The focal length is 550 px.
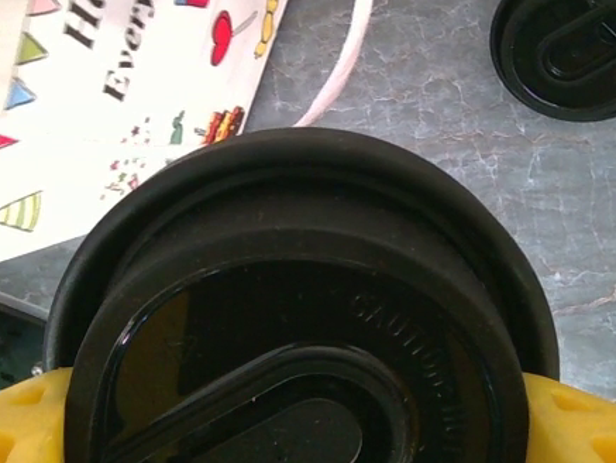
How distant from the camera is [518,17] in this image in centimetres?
26.5

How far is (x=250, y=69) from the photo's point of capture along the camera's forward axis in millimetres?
336

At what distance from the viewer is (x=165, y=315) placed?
0.08m

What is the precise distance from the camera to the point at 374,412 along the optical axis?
82mm

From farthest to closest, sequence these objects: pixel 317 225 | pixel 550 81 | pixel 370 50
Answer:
pixel 370 50, pixel 550 81, pixel 317 225

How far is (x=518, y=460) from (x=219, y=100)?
264 millimetres

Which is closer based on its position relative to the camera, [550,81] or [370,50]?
[550,81]

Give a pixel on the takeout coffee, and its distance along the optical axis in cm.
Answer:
[300, 359], 7.8 cm

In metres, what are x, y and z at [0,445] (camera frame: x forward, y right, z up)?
(0.071, -0.039, -0.027)

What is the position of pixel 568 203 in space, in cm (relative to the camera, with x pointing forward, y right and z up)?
(32.7, 15.5, 1.7)

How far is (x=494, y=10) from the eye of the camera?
1.068 ft

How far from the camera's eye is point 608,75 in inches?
10.23

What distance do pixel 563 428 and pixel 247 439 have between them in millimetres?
44

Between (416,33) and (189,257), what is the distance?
309mm

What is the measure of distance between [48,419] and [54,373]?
1.7 centimetres

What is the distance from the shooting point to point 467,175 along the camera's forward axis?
0.34m

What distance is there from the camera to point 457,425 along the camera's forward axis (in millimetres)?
82

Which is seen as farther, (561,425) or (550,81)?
(550,81)
